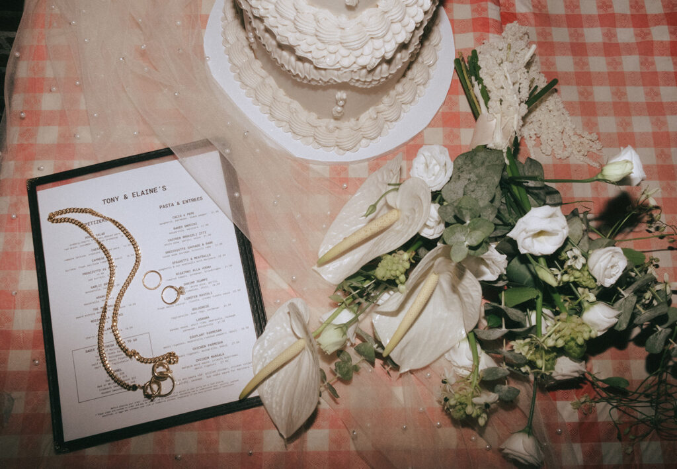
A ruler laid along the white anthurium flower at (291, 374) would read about 141 mm.
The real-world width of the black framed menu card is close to 261 mm.
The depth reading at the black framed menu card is 663 mm.
